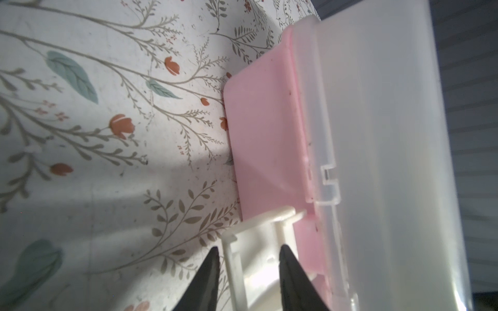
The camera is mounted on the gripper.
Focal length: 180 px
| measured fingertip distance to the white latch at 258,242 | 0.4 in. |
